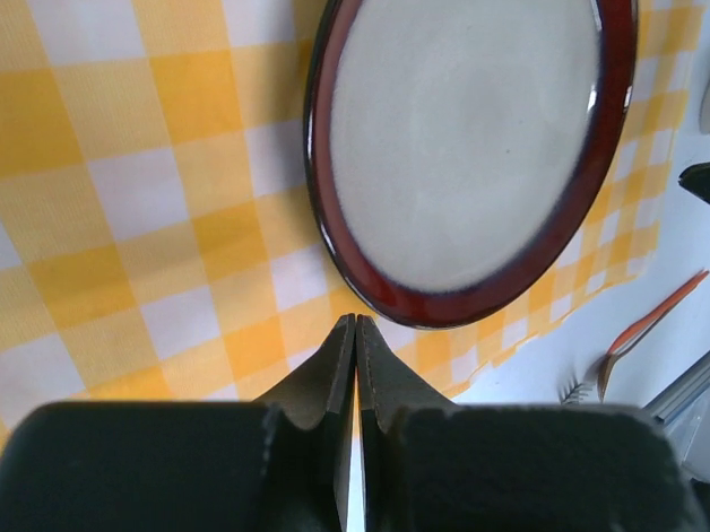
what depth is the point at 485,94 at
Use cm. 20.8 centimetres.
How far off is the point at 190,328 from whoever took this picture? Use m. 0.173 metres.
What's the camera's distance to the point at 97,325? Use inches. 6.0 inches.
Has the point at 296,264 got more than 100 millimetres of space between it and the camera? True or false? True.
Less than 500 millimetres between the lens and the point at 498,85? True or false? True.
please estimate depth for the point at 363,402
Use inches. 3.2 inches.
